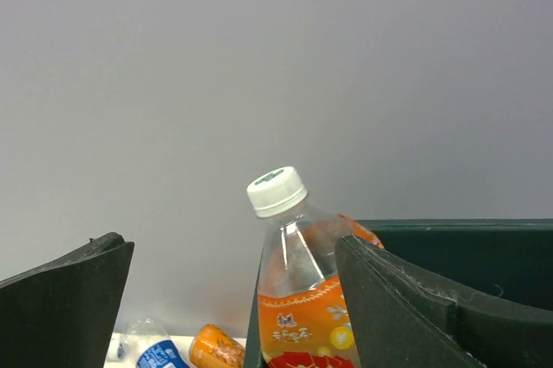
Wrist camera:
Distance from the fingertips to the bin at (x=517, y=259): 22.2 cm.
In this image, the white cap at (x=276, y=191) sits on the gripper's right.
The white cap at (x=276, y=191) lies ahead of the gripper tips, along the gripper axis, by 3.6 cm.
